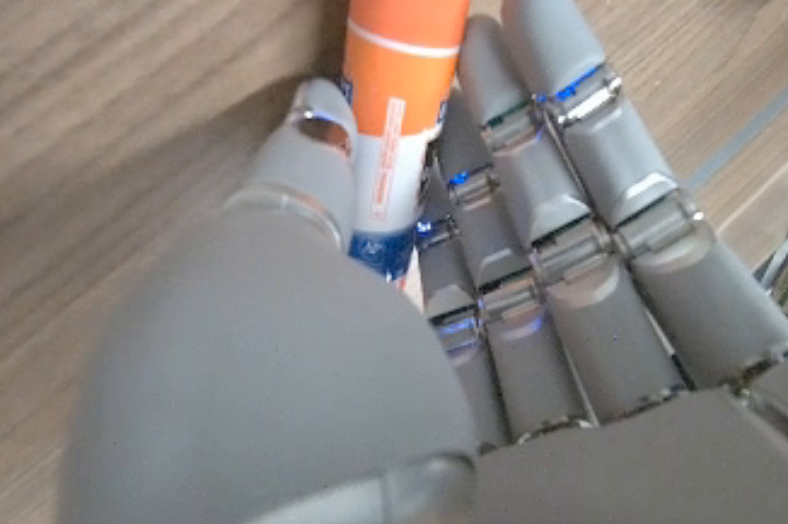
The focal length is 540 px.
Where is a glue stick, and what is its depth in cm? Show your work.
Pixel: (404, 61)
Edge pixels: (345, 75), (447, 98)
Apparent span = √((447 − 345)² + (98 − 75)²) = 105 px
Actual span ≈ 2.3 cm
Distance from the camera = focal length × actual span ÷ apparent span = 540 × 2.3 ÷ 105 = 11.8 cm
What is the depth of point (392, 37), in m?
0.11
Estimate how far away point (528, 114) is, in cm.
11.7
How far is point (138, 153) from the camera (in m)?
0.12
